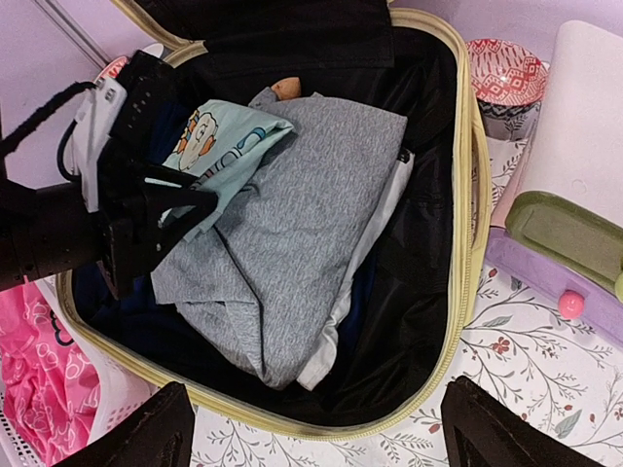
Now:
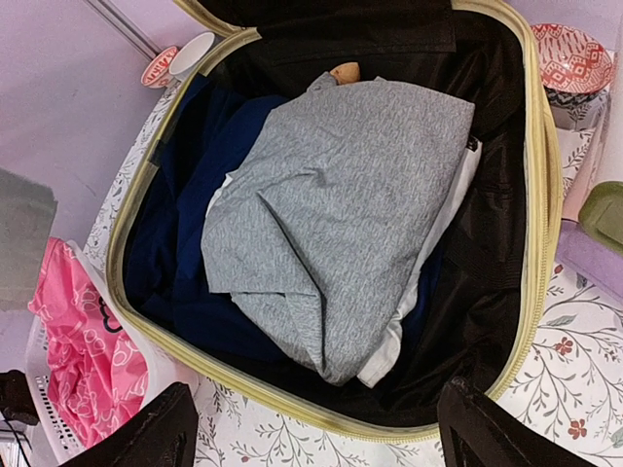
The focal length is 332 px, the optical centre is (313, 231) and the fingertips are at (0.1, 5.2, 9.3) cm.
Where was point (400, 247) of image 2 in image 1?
[330, 257]
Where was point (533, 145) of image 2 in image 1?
[460, 157]
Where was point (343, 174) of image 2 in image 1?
[276, 189]
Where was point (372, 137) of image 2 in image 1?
[304, 153]
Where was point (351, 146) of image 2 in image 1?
[285, 162]
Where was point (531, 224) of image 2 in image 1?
[456, 232]
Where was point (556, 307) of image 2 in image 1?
[491, 309]
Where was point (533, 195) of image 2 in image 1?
[459, 204]
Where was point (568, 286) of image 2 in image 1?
[502, 289]
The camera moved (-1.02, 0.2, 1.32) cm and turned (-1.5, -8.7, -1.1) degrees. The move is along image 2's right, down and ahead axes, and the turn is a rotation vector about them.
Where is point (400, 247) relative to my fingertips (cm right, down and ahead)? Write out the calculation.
In image 1: (330, 257)
Lens distortion: too large to triangulate
Depth by eye ~ 20.5 cm
Right of the camera = (x - centre x) * depth / focal length = (400 - 313) * 20.5 / 332 = 5.4 cm
Down from the camera = (y - centre y) * depth / focal length = (247 - 231) * 20.5 / 332 = 1.0 cm
From the fingertips = (right, down, depth) - fingertips = (5.4, 1.0, 20.5) - (0.1, 5.2, 9.3) = (5.3, -4.2, 11.2) cm
Between the fingers? no
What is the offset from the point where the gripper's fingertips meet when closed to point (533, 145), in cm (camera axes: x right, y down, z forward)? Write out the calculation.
In image 1: (460, 157)
Lens distortion: too large to triangulate
Depth by eye ~ 17.6 cm
Right of the camera ~ 14.2 cm
Down from the camera ~ -5.6 cm
From the fingertips = (right, down, depth) - fingertips = (14.2, -5.6, 17.6) - (0.1, 5.2, 9.3) = (14.1, -10.8, 8.3) cm
Between the fingers? no
